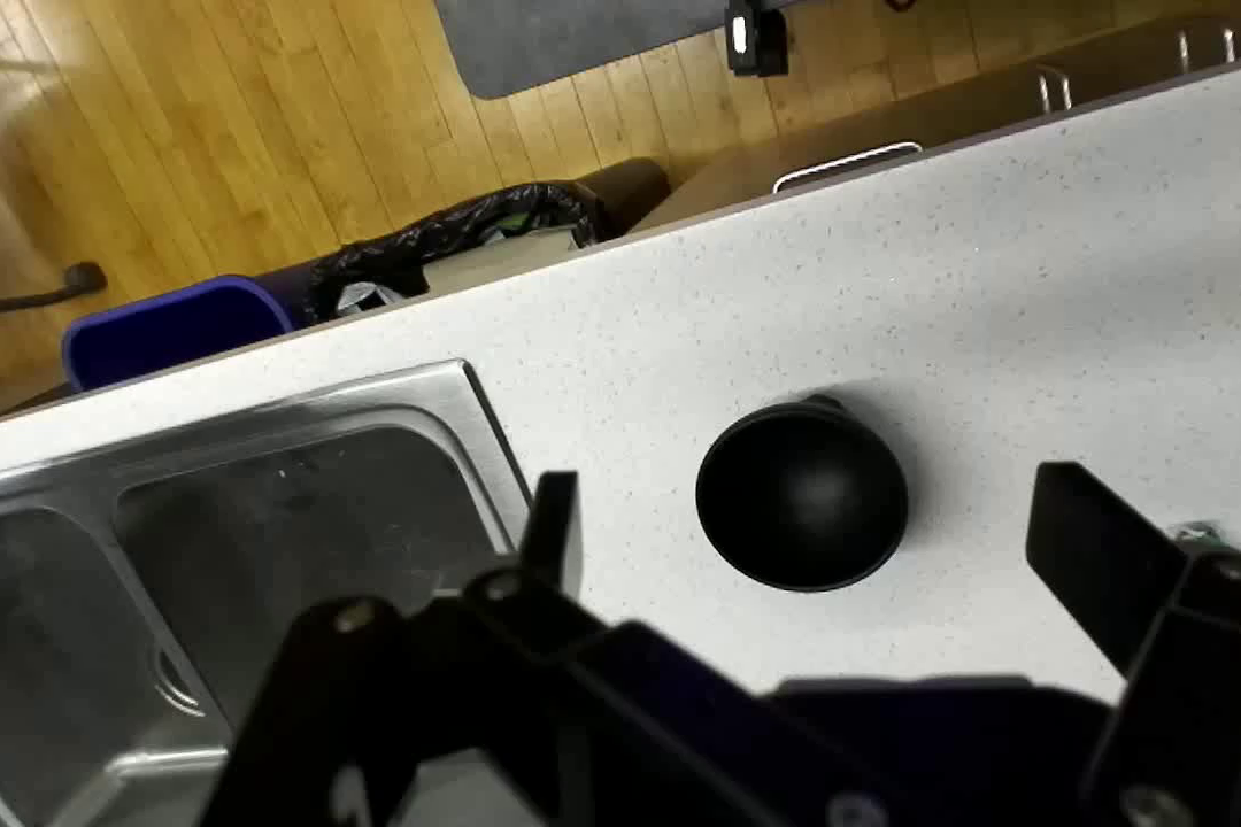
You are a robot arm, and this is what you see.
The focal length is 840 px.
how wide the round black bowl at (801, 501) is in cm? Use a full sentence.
The width across the round black bowl at (801, 501) works out to 12.1cm.
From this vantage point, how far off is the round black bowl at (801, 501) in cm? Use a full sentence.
Relative to the camera, the round black bowl at (801, 501) sits at a depth of 54.2cm.
